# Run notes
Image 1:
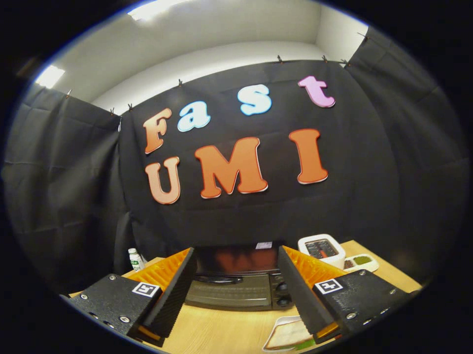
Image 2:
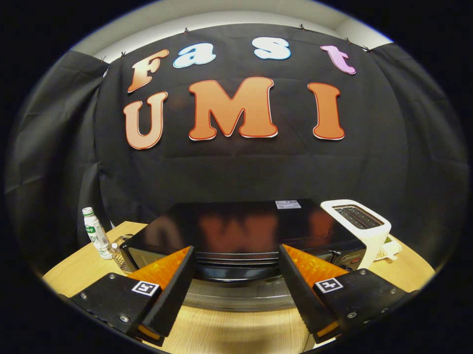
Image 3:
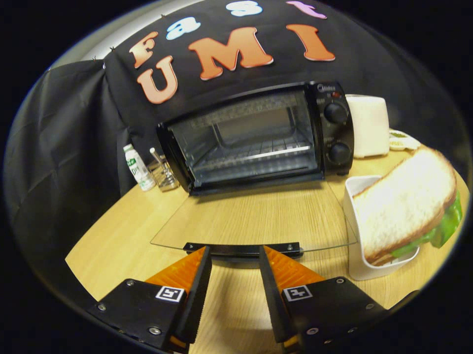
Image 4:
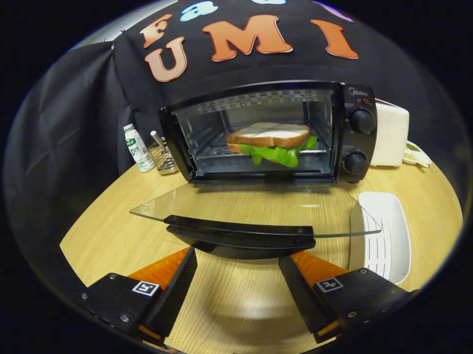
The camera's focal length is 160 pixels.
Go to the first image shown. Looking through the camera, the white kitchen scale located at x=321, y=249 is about 37.0 cm away.
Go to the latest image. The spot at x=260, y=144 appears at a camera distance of 21.6 cm.
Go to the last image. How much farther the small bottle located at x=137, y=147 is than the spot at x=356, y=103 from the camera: 29.0 cm.
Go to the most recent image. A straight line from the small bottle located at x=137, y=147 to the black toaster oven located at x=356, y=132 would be 53.8 cm long.
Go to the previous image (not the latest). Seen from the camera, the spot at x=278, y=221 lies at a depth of 21.0 cm.
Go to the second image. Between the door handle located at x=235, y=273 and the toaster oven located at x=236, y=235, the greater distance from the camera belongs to the toaster oven.
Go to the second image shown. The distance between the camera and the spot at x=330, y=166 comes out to 55.4 cm.
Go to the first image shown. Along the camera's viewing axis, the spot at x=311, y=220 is 65.9 cm out.
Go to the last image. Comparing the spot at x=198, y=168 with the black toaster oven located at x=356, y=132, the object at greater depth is the spot at x=198, y=168.
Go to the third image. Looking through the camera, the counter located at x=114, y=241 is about 27.3 cm away.
